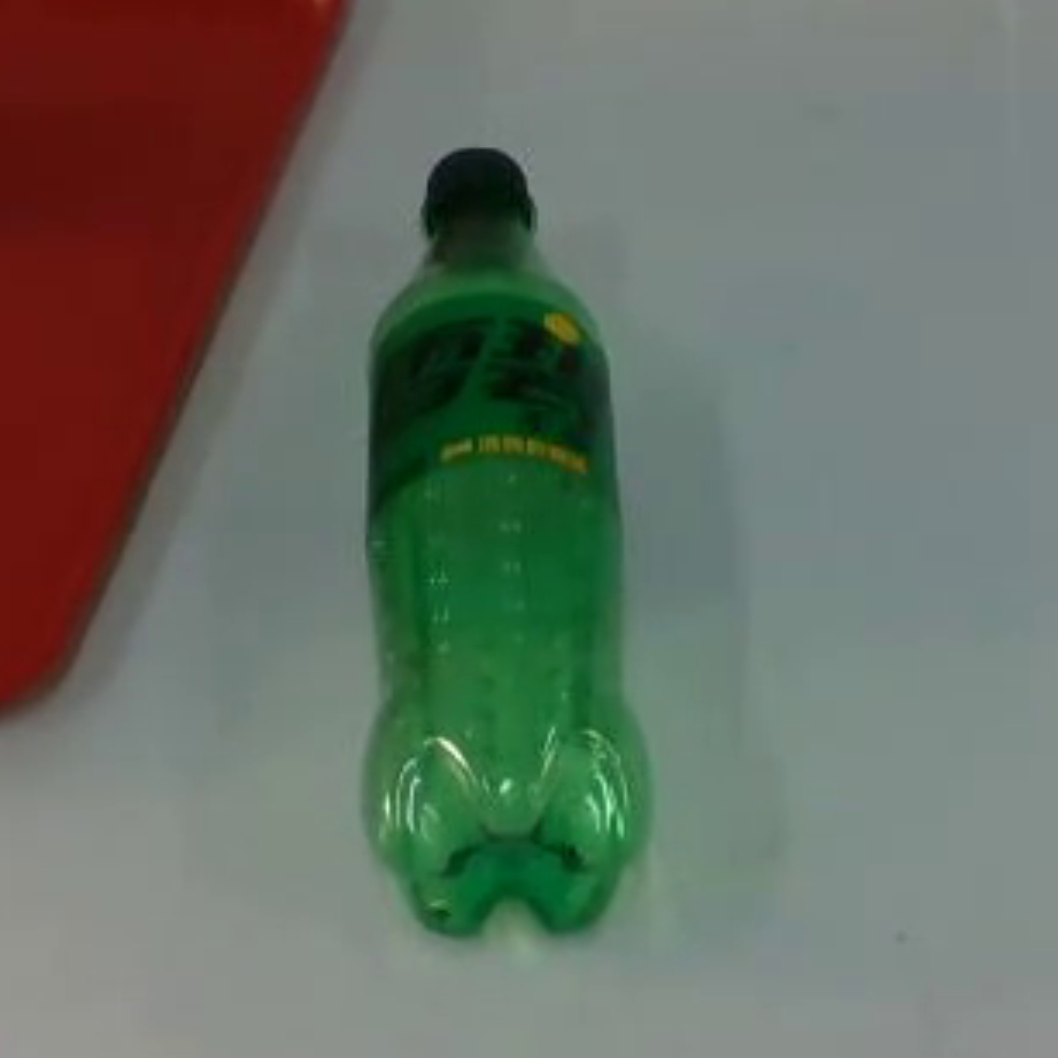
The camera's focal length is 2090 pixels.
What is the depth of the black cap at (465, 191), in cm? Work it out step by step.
Real size ≈ 2.7 cm
Opposite edges: (430, 194), (530, 187)
Size in pixels = √((530 − 430)² + (194 − 187)²) = 100 px
Distance from the camera = focal length × real size ÷ size in pixels = 2090 × 2.7 ÷ 100 = 56.4 cm
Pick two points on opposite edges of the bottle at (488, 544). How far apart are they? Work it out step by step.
Real size ≈ 5.8 cm
Opposite edges: (370, 544), (618, 544)
Size in pixels = 618 − 370 = 248 px
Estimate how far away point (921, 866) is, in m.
0.473
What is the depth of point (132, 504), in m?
0.552
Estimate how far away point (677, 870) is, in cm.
47.4
